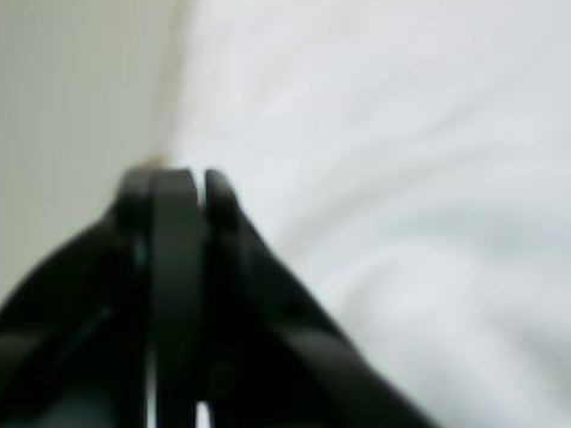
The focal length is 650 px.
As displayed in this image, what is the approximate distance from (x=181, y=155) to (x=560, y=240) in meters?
0.11

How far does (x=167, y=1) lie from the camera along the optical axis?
9.94 inches

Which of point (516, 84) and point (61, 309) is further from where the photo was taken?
point (516, 84)

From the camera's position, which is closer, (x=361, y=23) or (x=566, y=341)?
(x=566, y=341)

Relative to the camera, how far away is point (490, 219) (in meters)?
0.19

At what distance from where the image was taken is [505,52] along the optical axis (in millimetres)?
230

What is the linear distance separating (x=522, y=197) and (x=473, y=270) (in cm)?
2.9

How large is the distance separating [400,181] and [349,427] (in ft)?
0.46

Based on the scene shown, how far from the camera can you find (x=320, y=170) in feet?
0.67

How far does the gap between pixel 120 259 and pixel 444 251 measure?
0.379 ft

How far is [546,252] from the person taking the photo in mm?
188

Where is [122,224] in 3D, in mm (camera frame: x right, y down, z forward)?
(-26, 2, 102)

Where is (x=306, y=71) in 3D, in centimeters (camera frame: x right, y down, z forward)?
(0.6, -4.8, 22.8)

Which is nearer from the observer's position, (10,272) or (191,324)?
(191,324)

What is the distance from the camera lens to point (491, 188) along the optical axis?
0.655 feet

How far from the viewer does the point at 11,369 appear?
69mm

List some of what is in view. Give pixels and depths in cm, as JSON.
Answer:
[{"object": "white T-shirt", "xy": [529, 163], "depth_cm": 20.4}]

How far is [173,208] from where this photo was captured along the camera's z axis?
106 mm
